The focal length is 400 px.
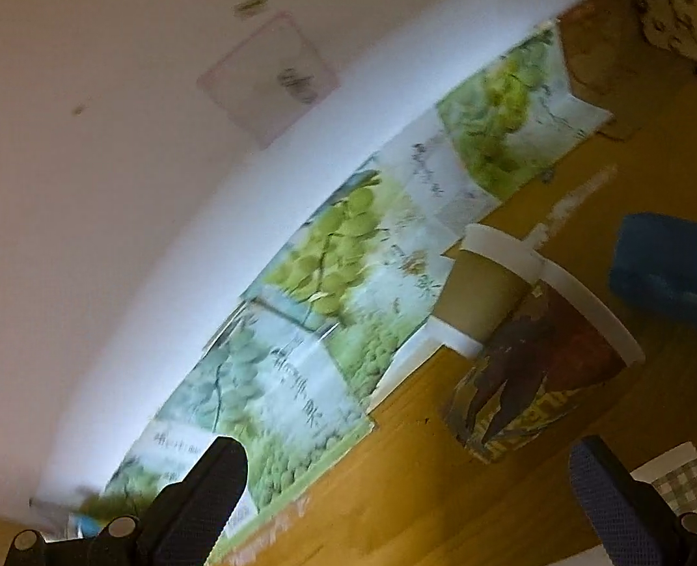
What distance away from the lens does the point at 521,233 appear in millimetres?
309

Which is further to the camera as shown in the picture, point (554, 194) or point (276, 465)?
point (276, 465)

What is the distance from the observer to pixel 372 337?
0.34 meters

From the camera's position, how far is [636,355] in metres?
0.17

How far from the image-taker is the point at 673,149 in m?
0.26

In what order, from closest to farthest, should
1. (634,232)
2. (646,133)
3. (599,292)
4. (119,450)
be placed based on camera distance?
(634,232), (599,292), (646,133), (119,450)

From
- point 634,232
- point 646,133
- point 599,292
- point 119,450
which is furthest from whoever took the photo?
point 119,450

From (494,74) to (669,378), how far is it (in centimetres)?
27.1

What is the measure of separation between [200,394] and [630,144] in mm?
459

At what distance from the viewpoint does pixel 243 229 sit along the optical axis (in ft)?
0.93

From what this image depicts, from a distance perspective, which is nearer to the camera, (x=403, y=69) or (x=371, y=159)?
(x=403, y=69)

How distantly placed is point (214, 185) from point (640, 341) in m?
0.30

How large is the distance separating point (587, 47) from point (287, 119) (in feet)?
1.03

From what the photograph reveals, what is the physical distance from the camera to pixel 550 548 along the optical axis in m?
0.19

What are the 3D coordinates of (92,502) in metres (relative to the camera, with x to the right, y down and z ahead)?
(-0.308, 0.236, 0.342)

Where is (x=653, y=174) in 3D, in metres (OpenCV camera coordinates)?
(0.252, -0.102, 0.259)

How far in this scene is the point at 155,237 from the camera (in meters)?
0.25

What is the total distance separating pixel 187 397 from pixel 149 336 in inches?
3.22

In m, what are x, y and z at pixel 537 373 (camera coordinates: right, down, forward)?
(0.099, 0.046, 0.190)

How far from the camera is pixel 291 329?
358 mm

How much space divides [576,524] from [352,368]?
220 millimetres

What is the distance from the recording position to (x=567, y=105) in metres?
0.34

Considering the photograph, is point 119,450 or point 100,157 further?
point 119,450
